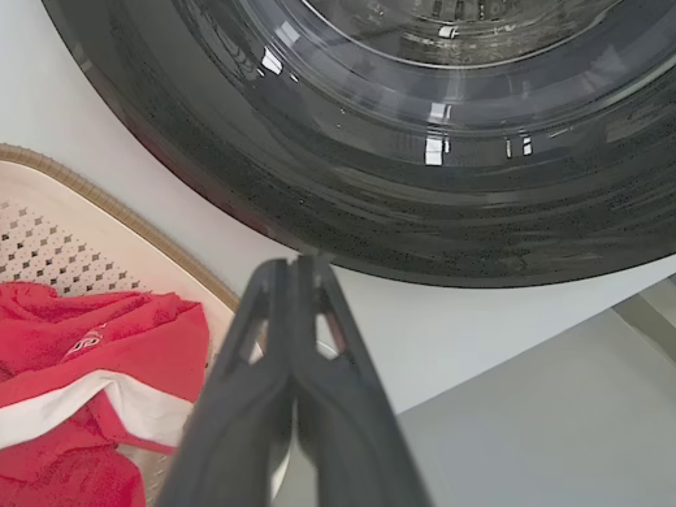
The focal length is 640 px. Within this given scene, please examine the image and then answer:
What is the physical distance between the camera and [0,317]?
1.418 feet

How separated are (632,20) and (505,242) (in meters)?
0.142

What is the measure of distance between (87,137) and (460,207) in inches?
9.73

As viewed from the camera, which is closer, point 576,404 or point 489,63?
point 489,63

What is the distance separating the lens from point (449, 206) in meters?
0.378

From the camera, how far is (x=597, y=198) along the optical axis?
35.9 centimetres

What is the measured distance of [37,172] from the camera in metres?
0.419

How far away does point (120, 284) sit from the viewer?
0.473 m

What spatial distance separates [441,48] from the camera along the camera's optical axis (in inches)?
14.45

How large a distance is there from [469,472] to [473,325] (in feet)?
1.144

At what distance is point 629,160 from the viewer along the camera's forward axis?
1.133ft

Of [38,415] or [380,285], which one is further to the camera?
[380,285]

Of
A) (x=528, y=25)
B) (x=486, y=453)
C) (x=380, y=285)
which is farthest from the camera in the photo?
(x=486, y=453)

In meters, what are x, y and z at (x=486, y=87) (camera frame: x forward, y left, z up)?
(0.375, -0.089, 0.099)

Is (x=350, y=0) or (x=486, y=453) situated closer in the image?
(x=350, y=0)

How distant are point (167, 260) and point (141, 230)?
2.9cm

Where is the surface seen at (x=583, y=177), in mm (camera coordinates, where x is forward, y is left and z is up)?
(356, -136, 42)

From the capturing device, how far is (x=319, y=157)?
368 mm

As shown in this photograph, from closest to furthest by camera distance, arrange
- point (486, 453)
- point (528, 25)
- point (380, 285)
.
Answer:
point (528, 25)
point (380, 285)
point (486, 453)

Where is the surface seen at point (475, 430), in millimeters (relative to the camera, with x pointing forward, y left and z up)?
(824, -167, -215)

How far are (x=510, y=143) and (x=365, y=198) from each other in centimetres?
8.9

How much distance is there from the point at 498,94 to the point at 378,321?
0.669 feet

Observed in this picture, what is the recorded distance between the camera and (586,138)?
1.140 feet
